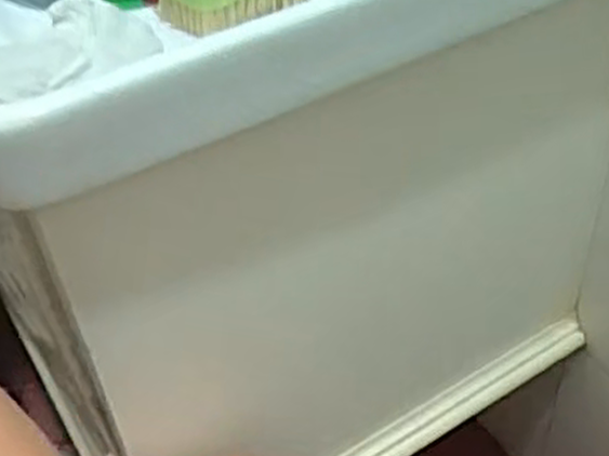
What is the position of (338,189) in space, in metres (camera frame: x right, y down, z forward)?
(0.020, -0.023, 0.515)

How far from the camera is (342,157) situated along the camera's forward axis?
49.7 centimetres

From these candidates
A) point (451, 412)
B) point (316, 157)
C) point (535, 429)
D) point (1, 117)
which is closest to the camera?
point (1, 117)

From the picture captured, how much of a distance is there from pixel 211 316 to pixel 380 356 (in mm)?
181

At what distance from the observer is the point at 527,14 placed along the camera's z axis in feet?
1.631

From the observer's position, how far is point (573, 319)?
2.788ft

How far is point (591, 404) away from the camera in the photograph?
0.920 meters

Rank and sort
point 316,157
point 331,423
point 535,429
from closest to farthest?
point 316,157 < point 331,423 < point 535,429

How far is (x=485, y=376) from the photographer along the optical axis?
30.45 inches

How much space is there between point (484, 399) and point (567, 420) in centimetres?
22.9

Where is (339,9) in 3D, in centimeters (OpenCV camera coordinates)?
(1.7, -10.6, 41.5)

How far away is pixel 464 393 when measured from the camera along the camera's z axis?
0.771 meters

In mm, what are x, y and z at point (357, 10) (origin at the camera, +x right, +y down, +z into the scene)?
(26, -107, 419)

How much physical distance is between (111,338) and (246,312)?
7.9cm

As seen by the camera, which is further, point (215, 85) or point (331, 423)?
point (331, 423)

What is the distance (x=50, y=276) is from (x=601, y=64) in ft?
1.274

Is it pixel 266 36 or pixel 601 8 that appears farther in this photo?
pixel 601 8

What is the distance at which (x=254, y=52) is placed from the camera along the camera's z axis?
40.6 cm

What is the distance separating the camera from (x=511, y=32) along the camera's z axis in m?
0.500

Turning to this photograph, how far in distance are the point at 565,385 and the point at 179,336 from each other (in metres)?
0.557

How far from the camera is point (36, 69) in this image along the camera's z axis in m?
0.432

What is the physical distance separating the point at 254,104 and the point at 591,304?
522mm

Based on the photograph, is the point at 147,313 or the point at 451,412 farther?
the point at 451,412
